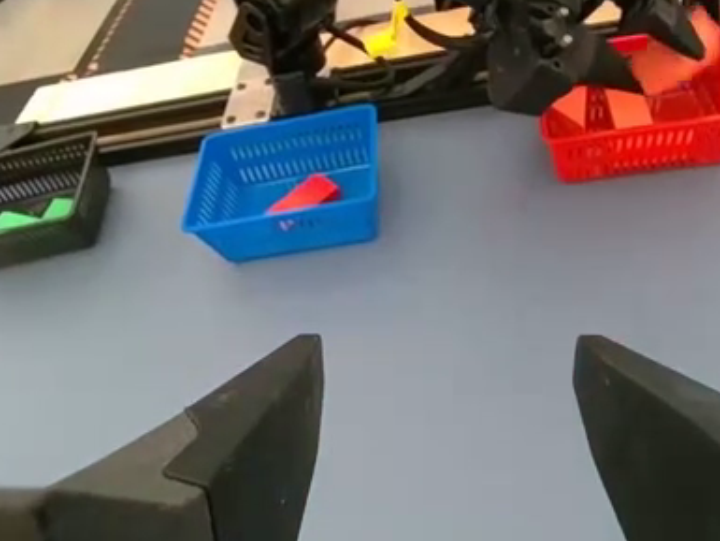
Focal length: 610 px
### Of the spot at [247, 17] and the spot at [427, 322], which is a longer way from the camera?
The spot at [247, 17]

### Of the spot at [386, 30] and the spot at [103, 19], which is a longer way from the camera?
The spot at [103, 19]

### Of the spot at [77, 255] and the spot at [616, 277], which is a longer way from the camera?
The spot at [77, 255]

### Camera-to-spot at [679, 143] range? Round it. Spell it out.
Forty-three centimetres

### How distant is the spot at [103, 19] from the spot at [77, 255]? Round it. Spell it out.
Two hundred eighty-eight centimetres

